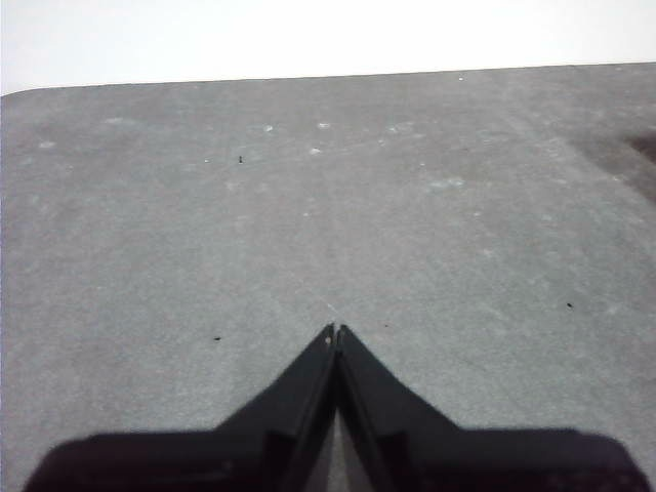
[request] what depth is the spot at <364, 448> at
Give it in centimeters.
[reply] 8.4
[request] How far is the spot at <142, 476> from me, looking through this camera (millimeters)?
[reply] 52
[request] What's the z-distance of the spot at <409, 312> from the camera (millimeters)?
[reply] 288
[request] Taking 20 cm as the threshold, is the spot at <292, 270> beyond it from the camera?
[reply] Yes
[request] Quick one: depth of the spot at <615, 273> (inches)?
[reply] 12.5
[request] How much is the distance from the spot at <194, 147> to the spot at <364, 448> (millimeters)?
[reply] 470
